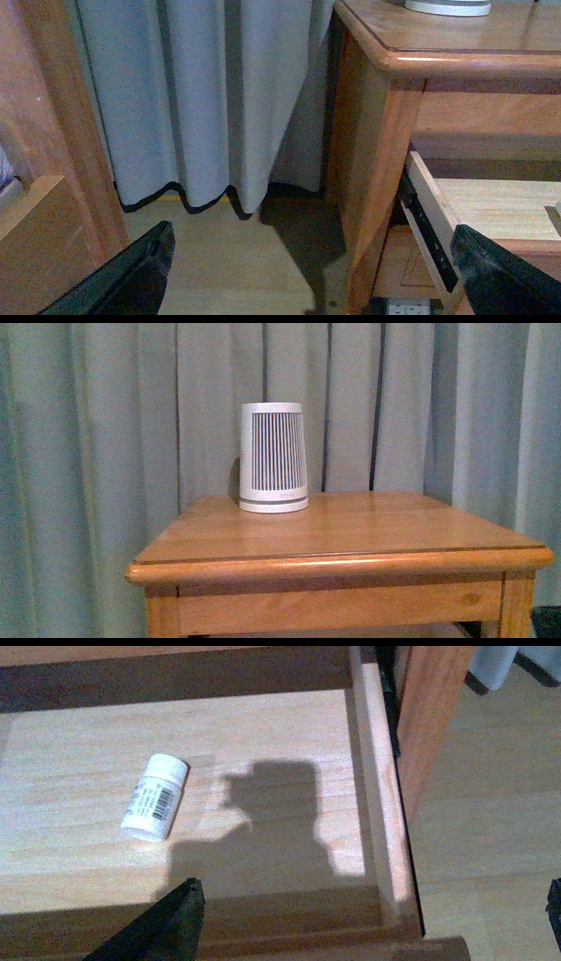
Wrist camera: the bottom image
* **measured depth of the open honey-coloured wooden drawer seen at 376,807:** 25.0 cm
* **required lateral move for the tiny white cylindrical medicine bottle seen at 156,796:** left
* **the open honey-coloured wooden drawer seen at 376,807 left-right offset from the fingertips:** right by 1.4 cm
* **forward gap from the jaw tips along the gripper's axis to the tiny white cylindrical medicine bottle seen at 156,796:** 17.0 cm
